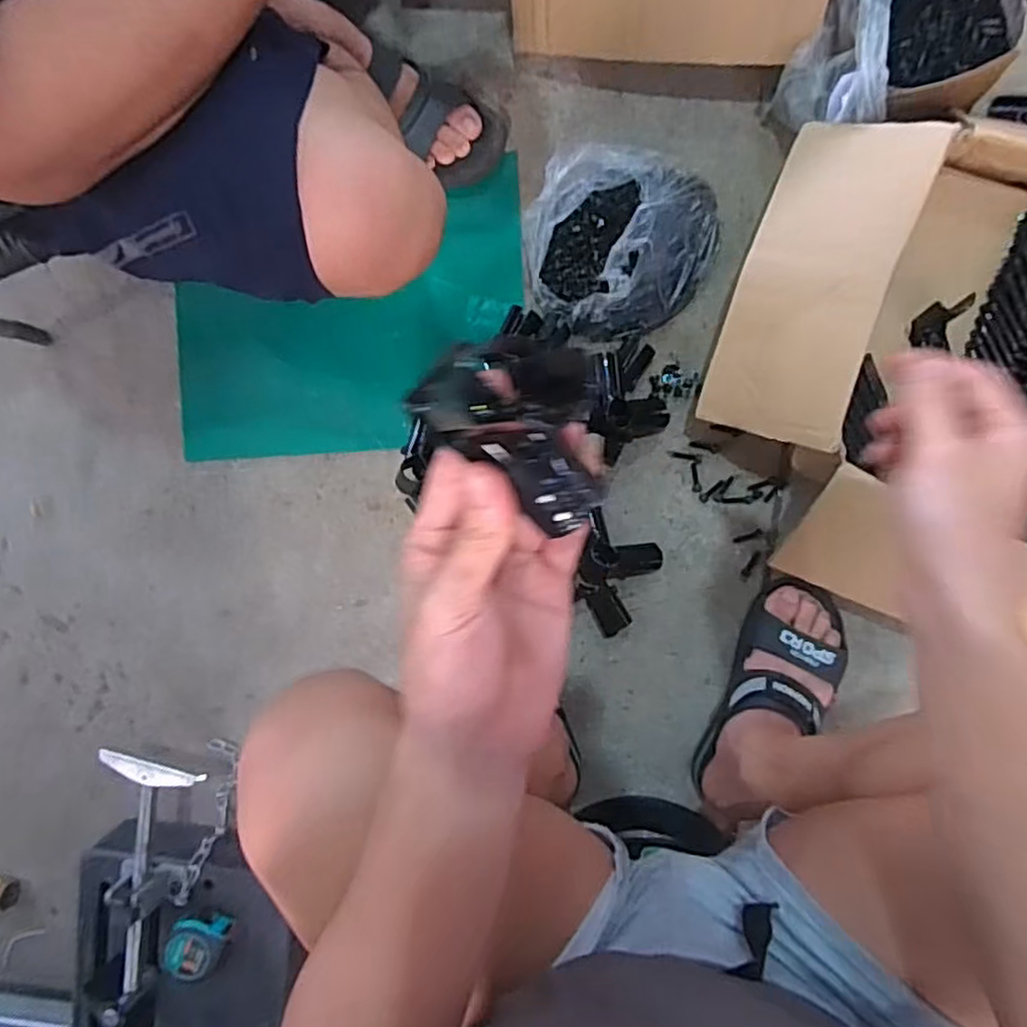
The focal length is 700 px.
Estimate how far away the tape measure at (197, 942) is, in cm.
73.0
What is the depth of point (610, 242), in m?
0.692
